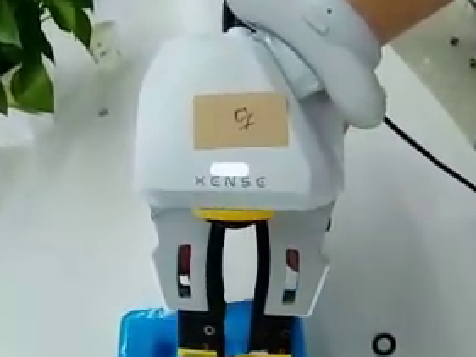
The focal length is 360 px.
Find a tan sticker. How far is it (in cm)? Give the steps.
Pixel: (229, 120)
Edge pixels: (193, 121), (286, 119)
Span in pixels = √((286 - 193)² + (121 - 119)²) = 93 px
Real span ≈ 2.6 cm
Depth = focal length × real span / span in pixels = 360 × 2.6 / 93 = 10.1 cm
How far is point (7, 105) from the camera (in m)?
0.374
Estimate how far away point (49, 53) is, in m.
0.409
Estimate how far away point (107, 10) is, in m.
0.935
